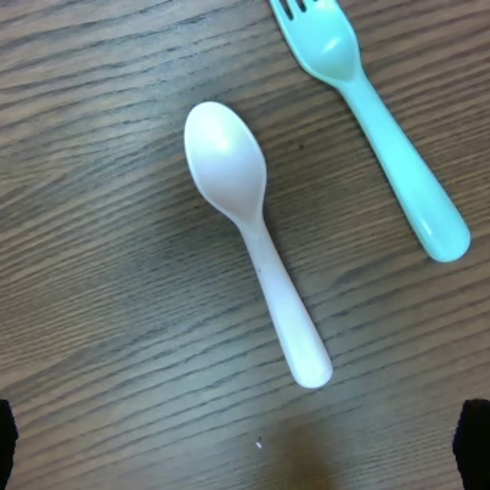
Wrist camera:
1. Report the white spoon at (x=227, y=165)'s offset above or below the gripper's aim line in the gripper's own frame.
up by 23 mm
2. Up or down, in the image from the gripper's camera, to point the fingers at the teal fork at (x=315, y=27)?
up
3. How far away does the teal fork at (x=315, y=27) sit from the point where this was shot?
190 mm
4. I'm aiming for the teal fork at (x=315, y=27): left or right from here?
right
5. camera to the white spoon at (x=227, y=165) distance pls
203 mm
